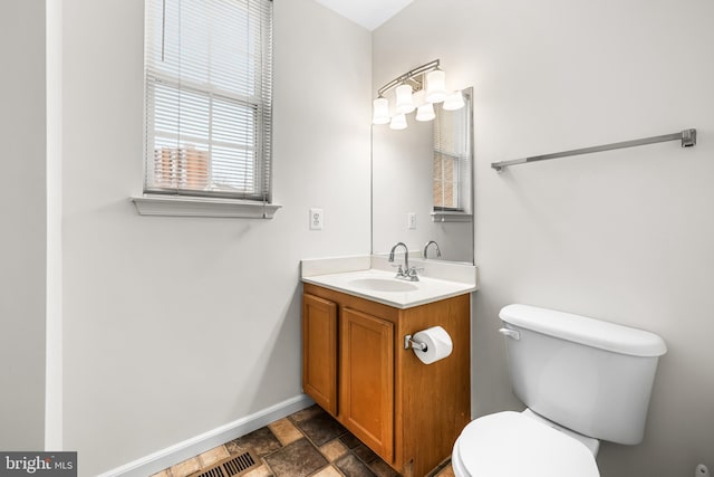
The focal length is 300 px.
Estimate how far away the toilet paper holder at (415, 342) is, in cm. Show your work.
Edges: (403, 342), (427, 344)
Actual span ≈ 10.0 cm
Span in pixels = √((427 − 403)² + (344 − 342)²) = 24 px
Distance = focal length × actual span / span in pixels = 300 × 10.0 / 24 = 125.0 cm
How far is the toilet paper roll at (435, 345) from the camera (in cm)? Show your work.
Edges: (413, 352), (451, 338)
Actual span ≈ 16.6 cm
Span in pixels = √((451 − 413)² + (352 − 338)²) = 40 px
Distance = focal length × actual span / span in pixels = 300 × 16.6 / 40 = 124.5 cm
